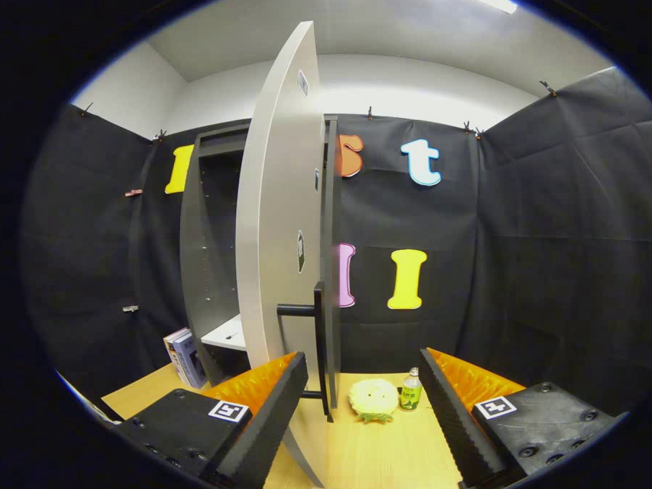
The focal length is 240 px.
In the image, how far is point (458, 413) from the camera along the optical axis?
0.193ft

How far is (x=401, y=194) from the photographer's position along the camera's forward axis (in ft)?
3.40

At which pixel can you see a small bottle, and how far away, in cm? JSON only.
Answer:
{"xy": [411, 389], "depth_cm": 55.4}

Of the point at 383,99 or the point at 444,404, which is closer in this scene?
the point at 444,404

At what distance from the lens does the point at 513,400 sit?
4.9 centimetres

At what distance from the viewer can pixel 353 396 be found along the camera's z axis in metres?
0.58

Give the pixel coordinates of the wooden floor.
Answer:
[388,454]

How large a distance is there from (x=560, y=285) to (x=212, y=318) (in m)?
1.13

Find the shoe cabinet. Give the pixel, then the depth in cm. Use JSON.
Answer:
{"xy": [208, 252], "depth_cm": 64.2}

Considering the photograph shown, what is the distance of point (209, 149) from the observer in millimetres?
540

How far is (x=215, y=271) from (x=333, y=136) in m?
0.55

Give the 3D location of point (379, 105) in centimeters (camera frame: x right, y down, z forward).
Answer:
(25.2, -88.2, 106.2)

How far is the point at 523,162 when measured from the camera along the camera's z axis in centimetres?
66.7

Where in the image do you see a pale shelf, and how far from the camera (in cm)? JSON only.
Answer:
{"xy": [226, 335], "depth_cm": 58.2}

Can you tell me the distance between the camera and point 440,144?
3.381 feet

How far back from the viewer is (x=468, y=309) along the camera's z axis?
1027 mm

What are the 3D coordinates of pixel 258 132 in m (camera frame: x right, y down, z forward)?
(-0.047, -0.083, 0.135)

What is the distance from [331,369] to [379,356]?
0.70 m

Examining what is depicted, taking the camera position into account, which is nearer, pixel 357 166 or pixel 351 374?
pixel 351 374

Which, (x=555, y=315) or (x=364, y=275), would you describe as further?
(x=364, y=275)

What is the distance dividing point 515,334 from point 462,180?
89.0cm
